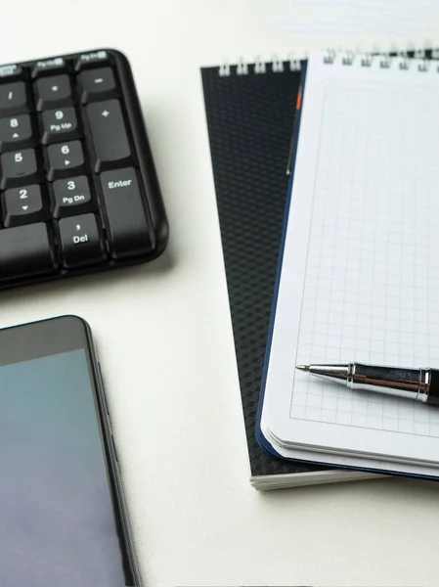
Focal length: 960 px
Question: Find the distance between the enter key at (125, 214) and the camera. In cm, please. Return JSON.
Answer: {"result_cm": 36.3}

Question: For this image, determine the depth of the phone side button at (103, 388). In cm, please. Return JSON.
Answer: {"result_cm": 34.0}

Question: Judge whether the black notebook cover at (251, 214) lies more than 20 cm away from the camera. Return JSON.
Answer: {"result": true}

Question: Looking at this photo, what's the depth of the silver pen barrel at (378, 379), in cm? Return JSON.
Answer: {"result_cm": 32.6}

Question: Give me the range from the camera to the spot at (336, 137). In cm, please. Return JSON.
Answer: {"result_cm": 38.9}

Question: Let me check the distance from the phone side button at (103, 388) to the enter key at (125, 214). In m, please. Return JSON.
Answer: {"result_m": 0.068}

